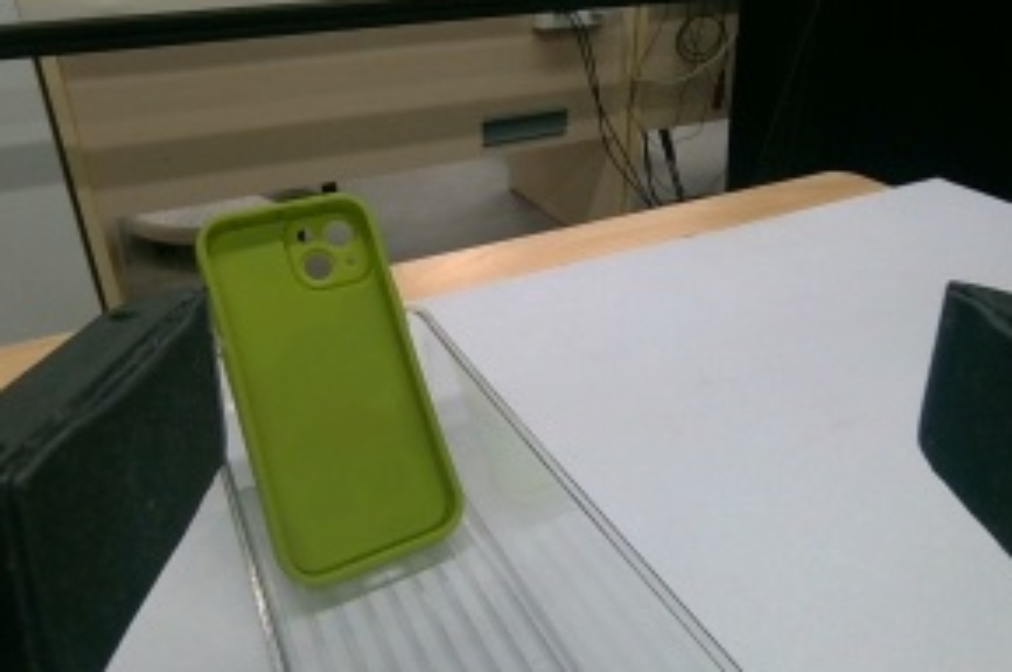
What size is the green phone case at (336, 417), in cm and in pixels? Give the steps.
Actual size: about 16.0 cm
Edge pixels: (273, 203), (384, 579)
Size in pixels = sqrt((384 - 273)^2 + (579 - 203)^2) = 392 px
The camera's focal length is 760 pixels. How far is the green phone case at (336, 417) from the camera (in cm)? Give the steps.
Depth = focal length * actual size / size in pixels = 760 * 16.0 / 392 = 31.0 cm
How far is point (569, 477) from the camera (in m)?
0.344
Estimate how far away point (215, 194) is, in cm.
147.4
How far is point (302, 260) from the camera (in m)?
0.328
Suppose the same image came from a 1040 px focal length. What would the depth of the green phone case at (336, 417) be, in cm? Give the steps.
Depth = focal length * actual size / size in pixels = 1040 * 16.0 / 392 = 42.4 cm
